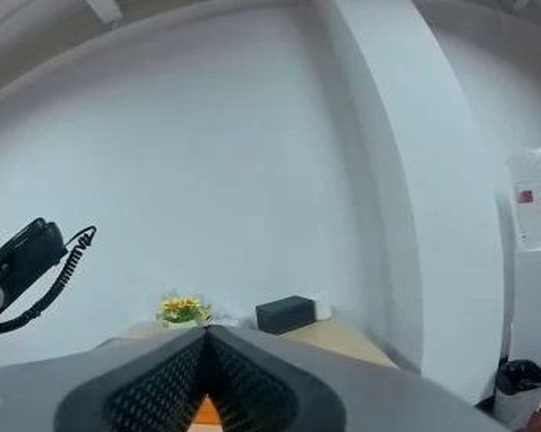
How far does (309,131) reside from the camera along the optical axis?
117.1 centimetres

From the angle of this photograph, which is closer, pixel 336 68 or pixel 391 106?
pixel 391 106

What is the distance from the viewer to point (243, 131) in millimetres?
1132

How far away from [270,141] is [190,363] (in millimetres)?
1141

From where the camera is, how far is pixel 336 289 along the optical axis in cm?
110.7

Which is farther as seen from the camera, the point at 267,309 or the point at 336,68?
the point at 336,68

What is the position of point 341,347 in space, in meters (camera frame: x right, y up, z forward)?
(0.249, -0.431, 0.747)

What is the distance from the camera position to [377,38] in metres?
1.03

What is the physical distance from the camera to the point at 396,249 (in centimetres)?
104.7

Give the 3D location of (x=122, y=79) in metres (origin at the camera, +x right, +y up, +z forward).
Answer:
(-0.817, 0.804, 1.080)

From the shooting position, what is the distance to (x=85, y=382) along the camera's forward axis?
0.05 meters

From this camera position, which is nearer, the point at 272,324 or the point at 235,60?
the point at 272,324

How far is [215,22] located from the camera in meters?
1.18

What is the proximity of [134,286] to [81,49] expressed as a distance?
149.0 cm

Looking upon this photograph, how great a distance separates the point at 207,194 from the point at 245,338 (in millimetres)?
1043

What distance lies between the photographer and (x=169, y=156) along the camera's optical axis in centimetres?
108.1

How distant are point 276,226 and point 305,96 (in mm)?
689

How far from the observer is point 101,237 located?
3.321 ft

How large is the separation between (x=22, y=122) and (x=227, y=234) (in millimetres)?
1584

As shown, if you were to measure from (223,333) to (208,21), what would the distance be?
5.475 feet

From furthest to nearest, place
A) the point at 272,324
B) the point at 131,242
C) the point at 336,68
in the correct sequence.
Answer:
the point at 336,68, the point at 131,242, the point at 272,324

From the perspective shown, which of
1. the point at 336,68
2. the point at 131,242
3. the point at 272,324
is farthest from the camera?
the point at 336,68

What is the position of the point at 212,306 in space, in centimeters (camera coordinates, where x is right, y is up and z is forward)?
(-25.8, -42.4, 104.0)
